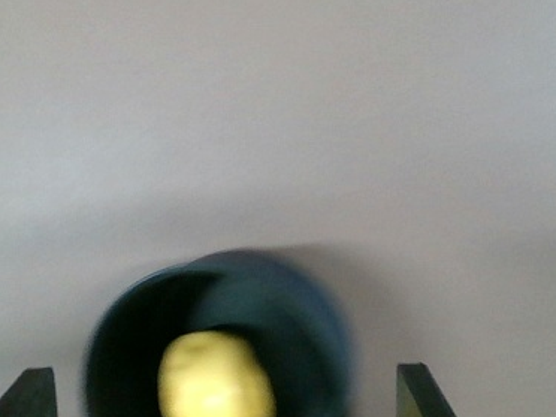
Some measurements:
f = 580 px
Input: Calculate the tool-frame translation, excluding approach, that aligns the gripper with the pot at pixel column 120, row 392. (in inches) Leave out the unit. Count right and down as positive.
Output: (-3.4, 4.8)
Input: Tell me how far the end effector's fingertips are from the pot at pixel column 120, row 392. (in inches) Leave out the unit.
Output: 10.3
